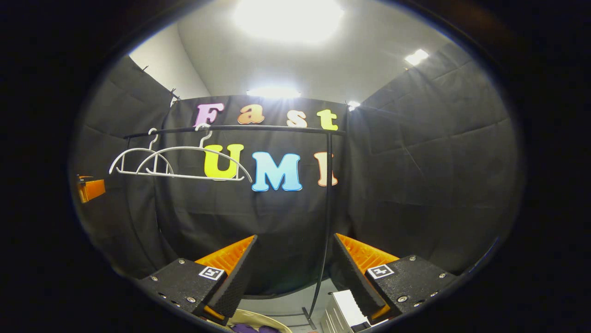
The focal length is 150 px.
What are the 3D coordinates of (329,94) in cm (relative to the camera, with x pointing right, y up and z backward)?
(65.3, 169.7, -254.7)

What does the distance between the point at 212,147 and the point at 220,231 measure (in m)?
0.695

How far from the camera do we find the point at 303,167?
3.499 ft

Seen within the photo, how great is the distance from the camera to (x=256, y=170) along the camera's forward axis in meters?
1.000

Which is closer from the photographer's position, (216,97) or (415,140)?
(415,140)

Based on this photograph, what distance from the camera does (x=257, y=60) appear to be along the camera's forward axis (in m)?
1.654

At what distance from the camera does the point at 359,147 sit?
103.4 cm

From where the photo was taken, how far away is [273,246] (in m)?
0.852

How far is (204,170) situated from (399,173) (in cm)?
123.9

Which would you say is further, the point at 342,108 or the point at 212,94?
the point at 212,94

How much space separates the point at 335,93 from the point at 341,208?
2536 mm

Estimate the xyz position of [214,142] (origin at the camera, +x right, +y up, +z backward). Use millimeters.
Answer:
(-646, 242, -1014)

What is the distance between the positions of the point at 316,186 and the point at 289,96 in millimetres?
985

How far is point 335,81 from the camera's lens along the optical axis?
214.1 centimetres

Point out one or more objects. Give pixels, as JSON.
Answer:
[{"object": "laundry hamper", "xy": [263, 319]}]

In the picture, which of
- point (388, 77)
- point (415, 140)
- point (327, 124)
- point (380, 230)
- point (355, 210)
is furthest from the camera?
point (388, 77)

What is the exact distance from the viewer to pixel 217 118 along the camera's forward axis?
107.7 cm

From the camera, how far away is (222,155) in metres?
0.441
